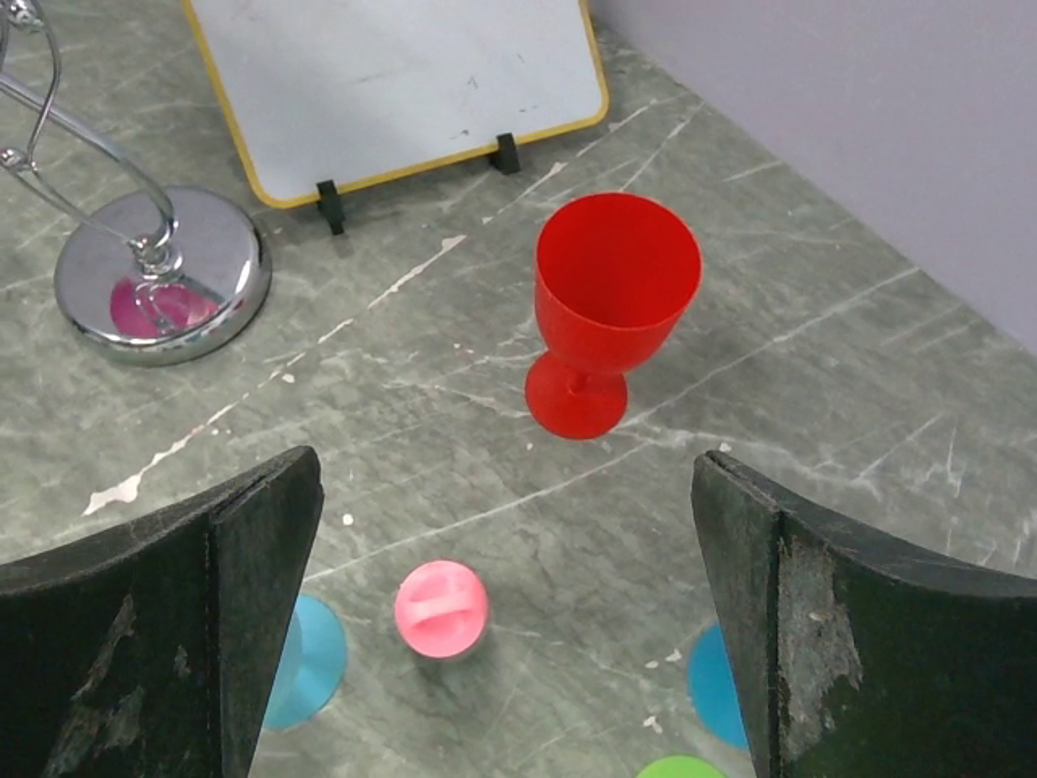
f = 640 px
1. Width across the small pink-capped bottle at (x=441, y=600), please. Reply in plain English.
Something like 0.041 meters.
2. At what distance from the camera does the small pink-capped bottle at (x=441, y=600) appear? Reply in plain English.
The camera is 0.277 meters from the small pink-capped bottle at (x=441, y=600).
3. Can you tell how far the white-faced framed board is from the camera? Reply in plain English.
The depth is 0.480 meters.
